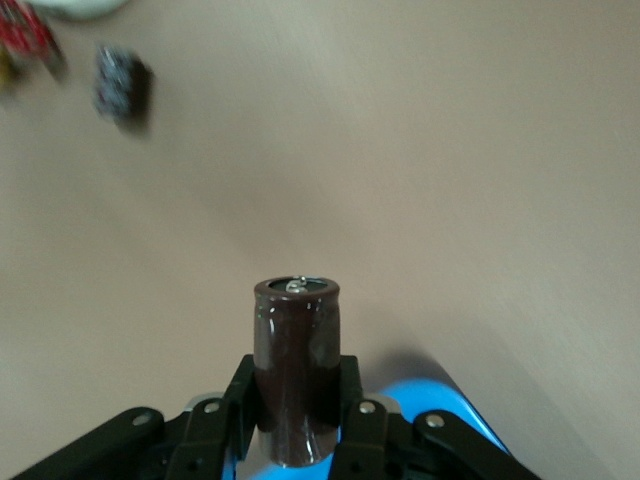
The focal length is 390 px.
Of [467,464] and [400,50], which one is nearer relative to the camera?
[467,464]

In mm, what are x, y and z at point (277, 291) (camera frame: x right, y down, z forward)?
(-15, 15, 126)

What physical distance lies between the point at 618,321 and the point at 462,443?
223 millimetres

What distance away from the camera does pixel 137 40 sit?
296 millimetres

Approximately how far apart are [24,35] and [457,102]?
31.9cm

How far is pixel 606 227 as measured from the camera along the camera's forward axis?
0.249 metres

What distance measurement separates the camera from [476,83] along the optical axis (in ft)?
0.833

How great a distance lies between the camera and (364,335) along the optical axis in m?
0.289

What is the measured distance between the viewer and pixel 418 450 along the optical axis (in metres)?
0.105

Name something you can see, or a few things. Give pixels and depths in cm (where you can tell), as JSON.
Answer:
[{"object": "dark brown capacitor", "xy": [295, 366], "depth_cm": 12.4}, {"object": "blue tray", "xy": [455, 405]}]

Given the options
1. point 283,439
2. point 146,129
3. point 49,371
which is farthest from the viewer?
point 49,371

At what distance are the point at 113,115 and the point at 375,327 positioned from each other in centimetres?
24.9

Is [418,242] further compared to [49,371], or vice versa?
[49,371]

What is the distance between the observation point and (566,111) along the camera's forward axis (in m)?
0.245

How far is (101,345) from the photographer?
0.335 m

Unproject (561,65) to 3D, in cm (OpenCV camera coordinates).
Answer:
(15.1, -11.3, 24.3)

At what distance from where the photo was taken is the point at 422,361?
283 mm

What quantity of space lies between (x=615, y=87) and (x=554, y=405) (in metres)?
0.213
